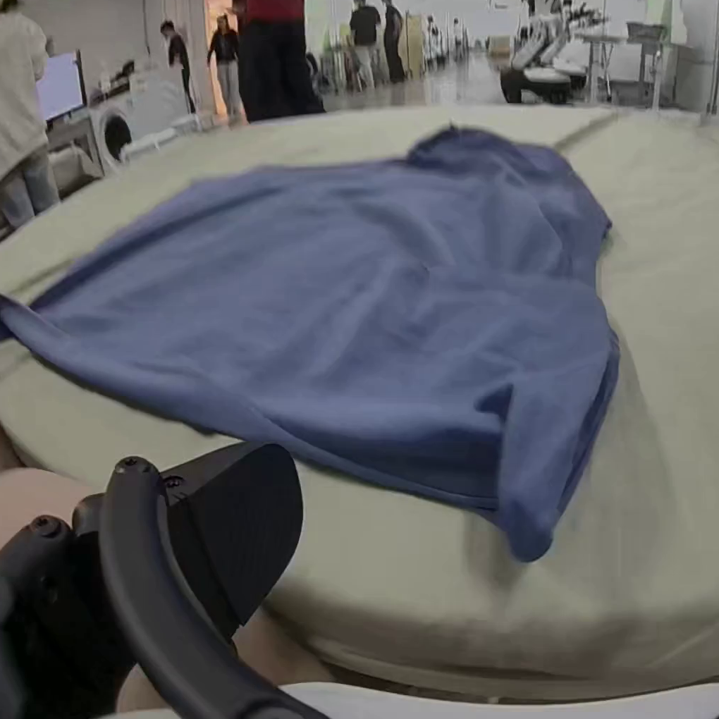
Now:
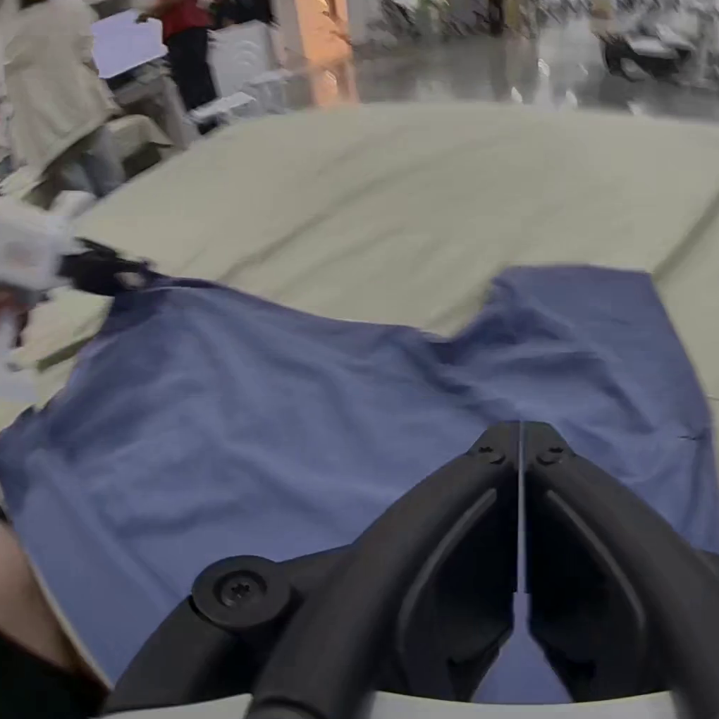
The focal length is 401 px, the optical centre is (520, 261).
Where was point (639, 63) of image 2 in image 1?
[536, 92]
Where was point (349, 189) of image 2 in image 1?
[294, 153]
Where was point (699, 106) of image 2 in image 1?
hidden
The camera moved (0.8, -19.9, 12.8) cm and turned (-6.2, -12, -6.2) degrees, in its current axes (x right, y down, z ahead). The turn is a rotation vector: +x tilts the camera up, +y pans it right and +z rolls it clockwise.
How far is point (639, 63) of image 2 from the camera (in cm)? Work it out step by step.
Same point in image 1: (536, 92)
Lens distortion: too large to triangulate
Estimated depth: about 329.5 cm
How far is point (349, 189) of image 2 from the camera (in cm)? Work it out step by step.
Same point in image 1: (294, 153)
Lens distortion: too large to triangulate
Estimated depth: about 56.1 cm
